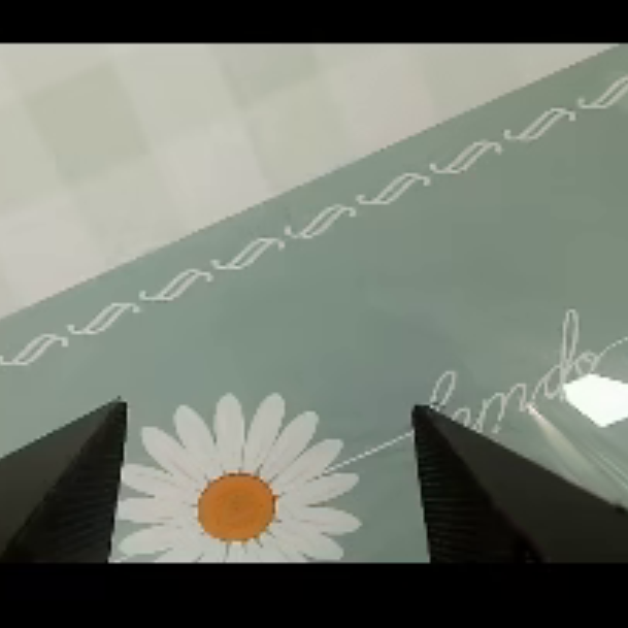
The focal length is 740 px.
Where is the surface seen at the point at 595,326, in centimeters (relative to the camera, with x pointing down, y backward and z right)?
(0.6, -36.3, 13.5)

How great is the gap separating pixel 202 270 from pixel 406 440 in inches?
5.10

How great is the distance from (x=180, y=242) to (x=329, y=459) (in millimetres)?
127

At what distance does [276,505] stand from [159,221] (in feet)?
0.49

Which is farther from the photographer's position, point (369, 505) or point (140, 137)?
point (369, 505)

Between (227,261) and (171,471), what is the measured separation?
105 millimetres

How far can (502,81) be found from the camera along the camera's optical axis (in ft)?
1.07

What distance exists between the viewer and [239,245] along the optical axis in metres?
0.33

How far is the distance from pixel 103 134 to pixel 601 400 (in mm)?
267

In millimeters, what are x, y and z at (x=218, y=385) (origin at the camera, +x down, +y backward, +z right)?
(33, -342, -44)

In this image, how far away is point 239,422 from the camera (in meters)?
0.35

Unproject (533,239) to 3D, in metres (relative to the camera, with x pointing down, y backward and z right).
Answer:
(-0.034, -0.347, 0.101)

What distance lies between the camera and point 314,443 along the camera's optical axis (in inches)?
14.05

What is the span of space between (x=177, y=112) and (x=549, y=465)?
0.25 meters

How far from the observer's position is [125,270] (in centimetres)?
32.1

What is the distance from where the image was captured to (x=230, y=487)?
1.168ft

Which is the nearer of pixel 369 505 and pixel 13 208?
pixel 13 208

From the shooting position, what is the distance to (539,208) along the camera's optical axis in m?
0.34

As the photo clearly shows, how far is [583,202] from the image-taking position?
34.6 centimetres

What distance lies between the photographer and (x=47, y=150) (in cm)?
30.3
